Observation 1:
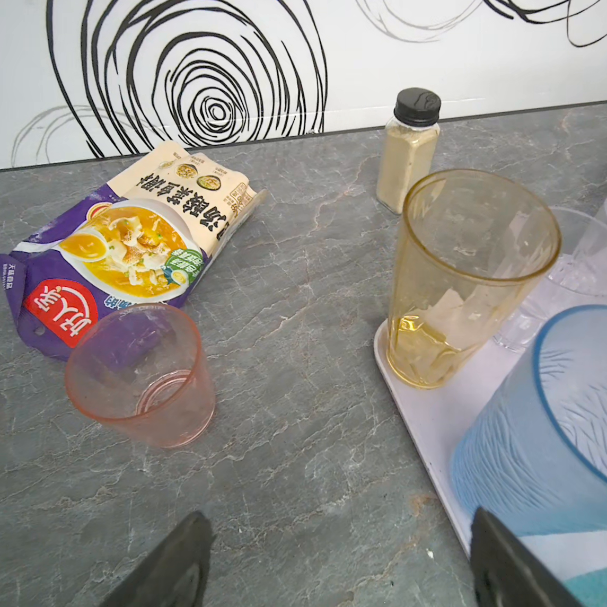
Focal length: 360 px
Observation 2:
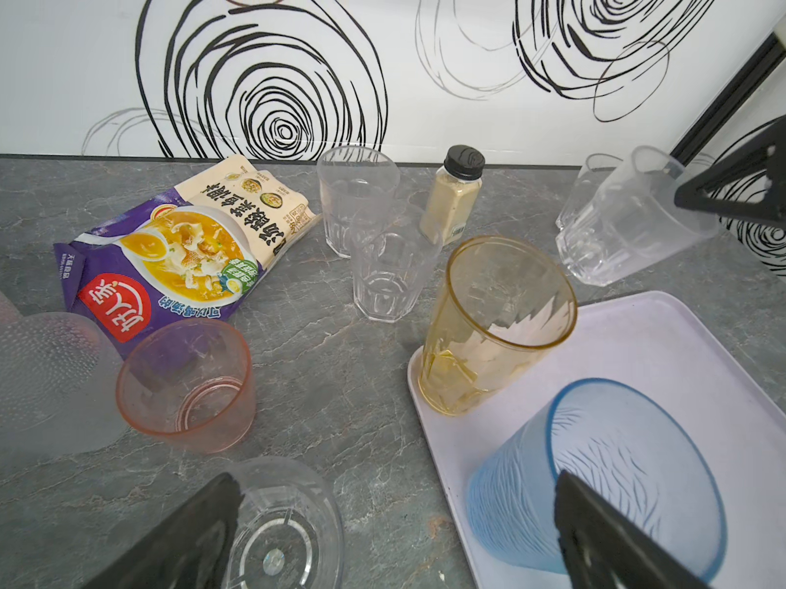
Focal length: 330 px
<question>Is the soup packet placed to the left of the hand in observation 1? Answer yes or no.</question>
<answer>yes</answer>
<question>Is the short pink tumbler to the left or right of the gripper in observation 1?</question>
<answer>left</answer>
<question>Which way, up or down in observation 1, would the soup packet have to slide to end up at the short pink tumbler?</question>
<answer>down</answer>
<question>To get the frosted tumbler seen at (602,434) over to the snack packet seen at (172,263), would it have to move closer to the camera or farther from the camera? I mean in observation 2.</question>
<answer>farther</answer>
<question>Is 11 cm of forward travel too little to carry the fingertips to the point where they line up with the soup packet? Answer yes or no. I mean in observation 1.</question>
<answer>yes</answer>
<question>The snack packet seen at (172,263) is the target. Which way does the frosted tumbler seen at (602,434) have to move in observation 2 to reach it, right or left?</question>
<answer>left</answer>
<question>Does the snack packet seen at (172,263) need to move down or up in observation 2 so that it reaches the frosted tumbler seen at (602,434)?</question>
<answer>down</answer>
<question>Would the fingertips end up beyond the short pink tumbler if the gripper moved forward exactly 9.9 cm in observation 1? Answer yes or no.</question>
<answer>no</answer>
